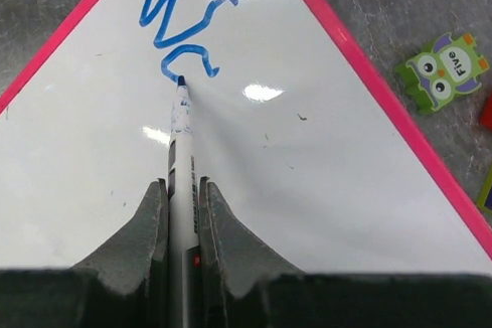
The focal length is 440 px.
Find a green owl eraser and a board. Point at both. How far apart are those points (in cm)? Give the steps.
Green owl eraser: at (438, 74), depth ≈ 36.2 cm
Board: at (317, 156), depth ≈ 17.1 cm
Difference across the image ≈ 16.8 cm
Depth difference = 36.2 − 17.1 = 19.1 cm
Distance = √(difference across the image² + depth difference²) = √(16.8² + 19.1²) = 25.4 cm
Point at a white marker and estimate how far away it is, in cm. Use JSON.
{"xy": [183, 236], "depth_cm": 9.5}
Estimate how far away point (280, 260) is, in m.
0.080
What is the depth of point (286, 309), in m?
0.031
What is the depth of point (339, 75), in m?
0.159
